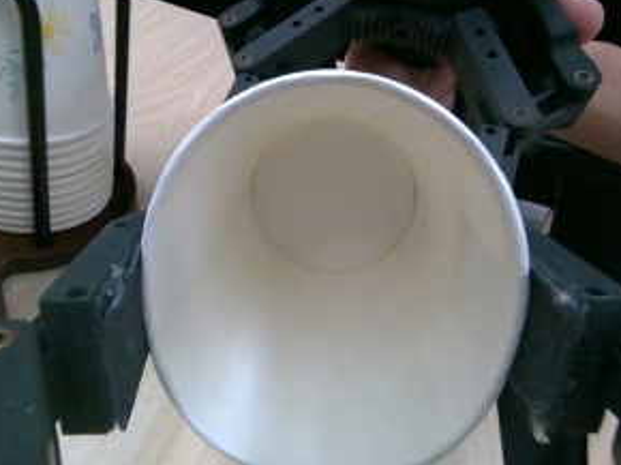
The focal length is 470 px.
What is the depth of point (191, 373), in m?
0.085
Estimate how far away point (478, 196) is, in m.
0.082
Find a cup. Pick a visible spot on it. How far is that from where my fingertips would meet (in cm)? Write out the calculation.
Where the fingertips would meet: pixel (310, 236), depth ≈ 11.2 cm
Cup: pixel (335, 275), depth ≈ 13.5 cm
Ahead = object depth - fingertip depth = 13.5 - 11.2 = 2.3 cm
Right of the fingertips ≈ 0.9 cm
Down from the fingertips ≈ 1.3 cm
Total distance = √(ahead² + right² + down²) = √(2.3² + 0.9² + 1.3²) = 2.8 cm
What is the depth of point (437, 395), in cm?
8.3
